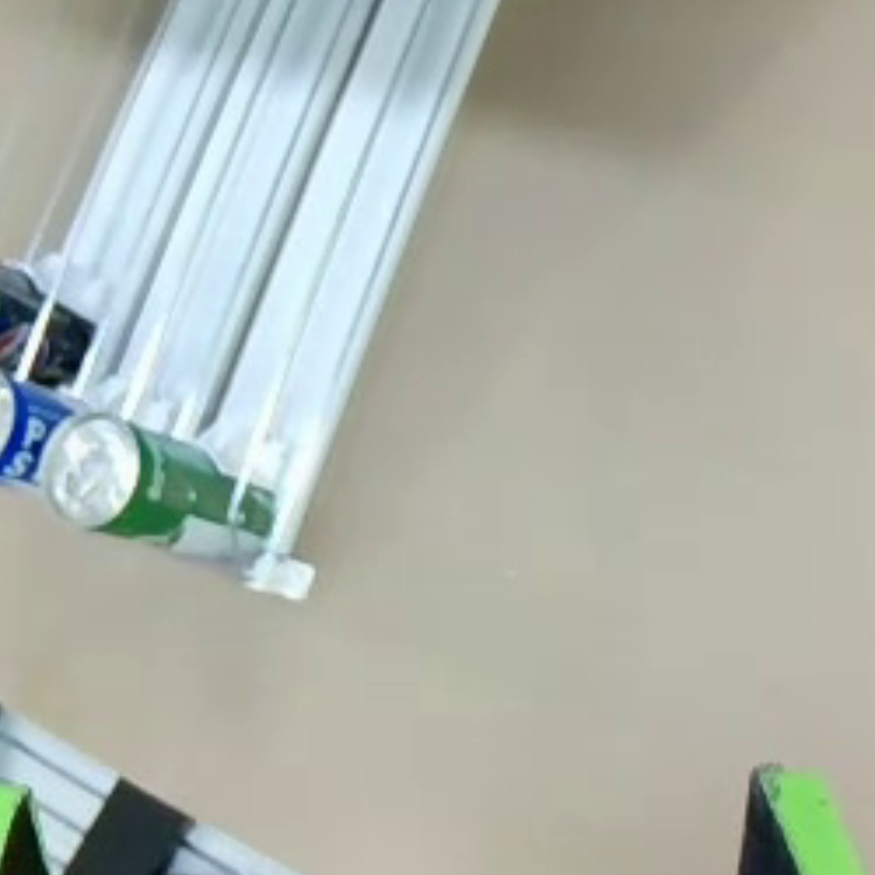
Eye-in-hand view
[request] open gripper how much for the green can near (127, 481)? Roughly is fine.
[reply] About 5 cm across.
